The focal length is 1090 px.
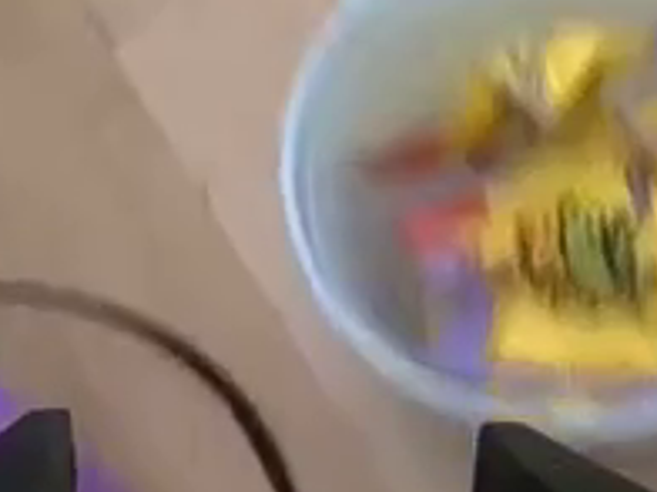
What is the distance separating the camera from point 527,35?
1.101 ft

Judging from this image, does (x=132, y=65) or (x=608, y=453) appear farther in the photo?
(x=132, y=65)

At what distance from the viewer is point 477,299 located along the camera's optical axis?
0.311 meters

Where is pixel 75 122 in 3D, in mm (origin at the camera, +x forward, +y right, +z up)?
(467, -111, 54)

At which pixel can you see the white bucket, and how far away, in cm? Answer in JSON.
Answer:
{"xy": [605, 152], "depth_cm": 29.0}

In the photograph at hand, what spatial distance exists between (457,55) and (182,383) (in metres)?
0.160

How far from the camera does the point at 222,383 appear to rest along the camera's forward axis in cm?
40.1

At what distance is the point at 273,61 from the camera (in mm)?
449

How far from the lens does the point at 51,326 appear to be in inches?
16.94

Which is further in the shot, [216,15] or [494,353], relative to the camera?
[216,15]

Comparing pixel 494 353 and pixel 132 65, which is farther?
pixel 132 65

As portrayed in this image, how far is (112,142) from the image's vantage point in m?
0.456

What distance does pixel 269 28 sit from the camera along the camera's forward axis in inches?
17.93

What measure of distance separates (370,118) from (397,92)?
0.040 ft

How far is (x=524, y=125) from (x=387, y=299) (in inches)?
2.49

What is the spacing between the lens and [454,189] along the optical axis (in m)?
0.305

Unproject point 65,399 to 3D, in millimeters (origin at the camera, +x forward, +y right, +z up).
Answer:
(415, -104, -60)

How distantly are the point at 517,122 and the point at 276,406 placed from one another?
14.8cm
